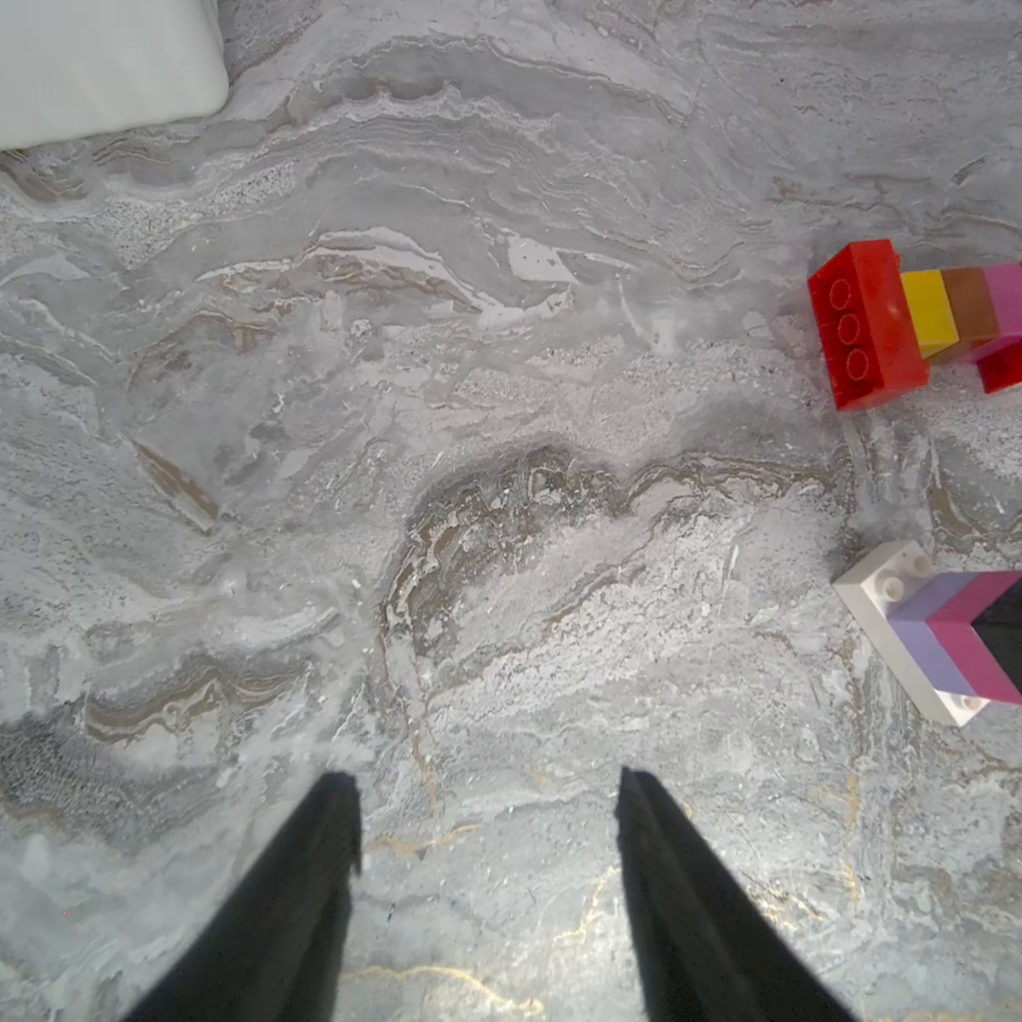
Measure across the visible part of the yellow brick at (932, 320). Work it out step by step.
Actual size: about 3.4 cm
Opposite edges: (920, 272), (940, 350)
Size in the image = sqrt((940 - 920)^2 + (350 - 272)^2) = 81 px
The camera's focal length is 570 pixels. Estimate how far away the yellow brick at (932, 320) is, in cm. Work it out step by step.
Depth = focal length * actual size / size in the image = 570 * 3.4 / 81 = 23.9 cm
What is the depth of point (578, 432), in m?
0.258
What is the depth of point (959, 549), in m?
0.260
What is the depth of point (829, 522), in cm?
25.9
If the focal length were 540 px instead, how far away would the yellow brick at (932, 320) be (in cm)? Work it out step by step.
Depth = focal length * actual size / size in the image = 540 * 3.4 / 81 = 22.7 cm
